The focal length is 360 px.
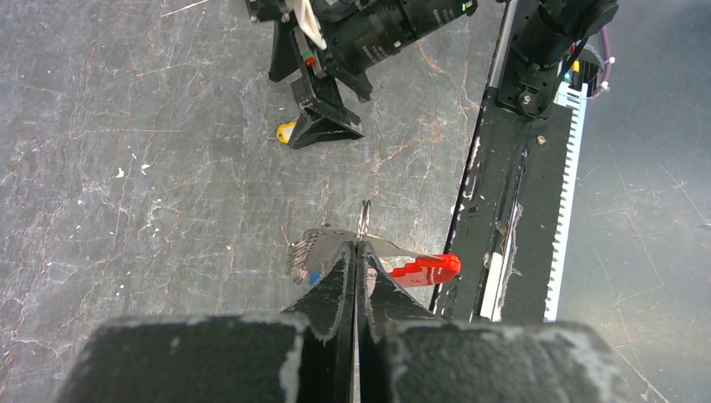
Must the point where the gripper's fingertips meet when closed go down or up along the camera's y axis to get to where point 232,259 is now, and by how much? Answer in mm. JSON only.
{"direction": "down", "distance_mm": 38}

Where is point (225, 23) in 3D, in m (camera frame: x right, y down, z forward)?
(-0.170, -0.224, 0.449)

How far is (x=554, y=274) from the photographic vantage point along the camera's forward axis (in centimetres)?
39.0

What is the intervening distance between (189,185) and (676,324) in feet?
1.773

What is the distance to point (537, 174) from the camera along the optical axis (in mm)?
426

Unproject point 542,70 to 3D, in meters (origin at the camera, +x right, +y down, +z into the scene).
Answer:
(0.232, -0.169, 0.462)

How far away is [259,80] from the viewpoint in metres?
0.428

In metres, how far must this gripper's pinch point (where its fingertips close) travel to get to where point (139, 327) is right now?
0.117

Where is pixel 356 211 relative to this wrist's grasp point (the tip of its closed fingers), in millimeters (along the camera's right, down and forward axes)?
(-3, -9, 242)

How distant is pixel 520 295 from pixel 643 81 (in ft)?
1.182

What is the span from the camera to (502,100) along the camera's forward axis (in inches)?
17.59

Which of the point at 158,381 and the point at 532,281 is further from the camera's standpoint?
the point at 532,281

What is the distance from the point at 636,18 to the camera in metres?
0.528

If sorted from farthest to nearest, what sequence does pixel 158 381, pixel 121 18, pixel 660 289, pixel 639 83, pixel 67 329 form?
pixel 639 83, pixel 121 18, pixel 660 289, pixel 67 329, pixel 158 381

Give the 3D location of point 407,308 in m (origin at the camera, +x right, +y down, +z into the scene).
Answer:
(0.011, 0.024, 0.082)

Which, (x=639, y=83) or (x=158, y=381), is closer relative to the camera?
(x=158, y=381)

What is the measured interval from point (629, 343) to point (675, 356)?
0.050 metres

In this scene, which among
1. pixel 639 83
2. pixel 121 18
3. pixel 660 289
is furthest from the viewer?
pixel 639 83

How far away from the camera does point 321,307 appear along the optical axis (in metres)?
0.083

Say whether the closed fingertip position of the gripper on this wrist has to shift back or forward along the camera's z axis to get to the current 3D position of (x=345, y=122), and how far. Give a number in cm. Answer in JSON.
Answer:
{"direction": "forward", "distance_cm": 17.6}

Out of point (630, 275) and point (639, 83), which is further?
point (639, 83)

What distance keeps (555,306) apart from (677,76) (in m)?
0.388

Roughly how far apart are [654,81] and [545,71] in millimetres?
168

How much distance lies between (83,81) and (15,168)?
0.379 ft

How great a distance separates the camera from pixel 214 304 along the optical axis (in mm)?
347

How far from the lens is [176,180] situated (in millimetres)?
380

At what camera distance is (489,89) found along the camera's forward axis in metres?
0.460
